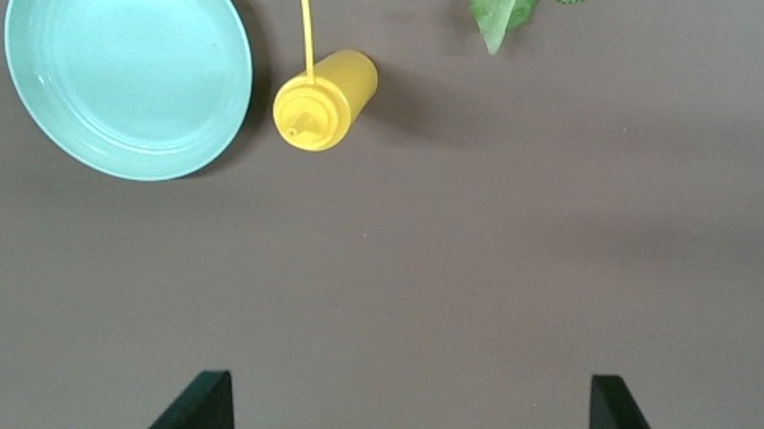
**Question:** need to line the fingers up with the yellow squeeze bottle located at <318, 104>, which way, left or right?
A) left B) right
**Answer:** A

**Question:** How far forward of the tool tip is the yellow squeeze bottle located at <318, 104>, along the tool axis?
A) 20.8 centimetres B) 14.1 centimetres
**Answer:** A

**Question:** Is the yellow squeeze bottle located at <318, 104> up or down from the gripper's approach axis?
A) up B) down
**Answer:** A

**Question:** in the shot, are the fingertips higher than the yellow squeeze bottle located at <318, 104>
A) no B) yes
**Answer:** A

